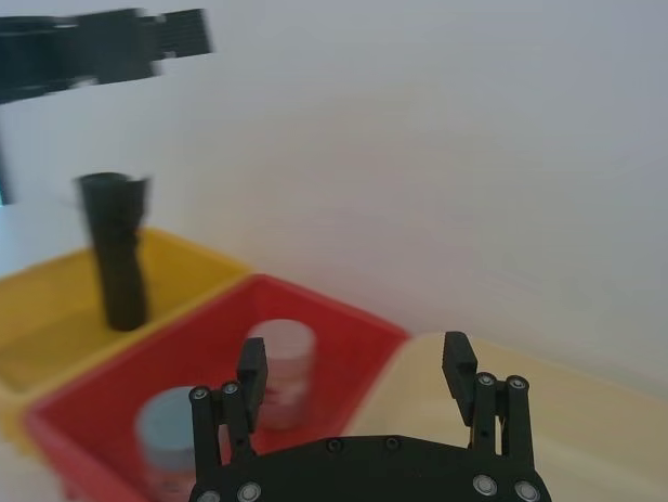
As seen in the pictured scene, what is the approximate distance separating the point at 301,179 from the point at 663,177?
291mm

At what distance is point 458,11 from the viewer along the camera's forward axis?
309 mm

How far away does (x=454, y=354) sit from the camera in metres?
0.16

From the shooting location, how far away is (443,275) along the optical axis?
394 millimetres

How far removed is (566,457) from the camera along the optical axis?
0.33 meters

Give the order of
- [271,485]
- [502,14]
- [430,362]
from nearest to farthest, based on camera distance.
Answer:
[271,485] < [502,14] < [430,362]

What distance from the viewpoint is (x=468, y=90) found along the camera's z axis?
1.058ft

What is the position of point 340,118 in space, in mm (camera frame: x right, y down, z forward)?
(6, -116, 375)

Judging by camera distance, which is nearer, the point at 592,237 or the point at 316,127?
the point at 592,237

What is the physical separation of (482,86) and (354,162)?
0.402ft

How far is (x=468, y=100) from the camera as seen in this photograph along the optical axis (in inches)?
12.78

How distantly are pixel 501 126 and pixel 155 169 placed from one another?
39.0 cm

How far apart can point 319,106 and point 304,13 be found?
75 mm

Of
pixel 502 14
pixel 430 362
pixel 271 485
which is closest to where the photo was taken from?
pixel 271 485

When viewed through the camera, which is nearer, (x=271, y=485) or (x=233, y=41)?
(x=271, y=485)

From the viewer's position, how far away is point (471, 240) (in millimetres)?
365

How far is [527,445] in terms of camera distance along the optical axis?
126mm

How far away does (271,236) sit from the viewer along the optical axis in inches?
18.45

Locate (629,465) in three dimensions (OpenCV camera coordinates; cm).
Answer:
(21.7, 15.8, 31.1)

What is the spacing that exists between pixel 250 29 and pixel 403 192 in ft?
0.66

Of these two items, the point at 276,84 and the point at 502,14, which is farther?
the point at 276,84

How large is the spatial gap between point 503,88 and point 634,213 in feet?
0.43

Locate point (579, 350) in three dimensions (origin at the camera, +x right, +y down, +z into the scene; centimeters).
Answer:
(20.8, 8.5, 35.9)
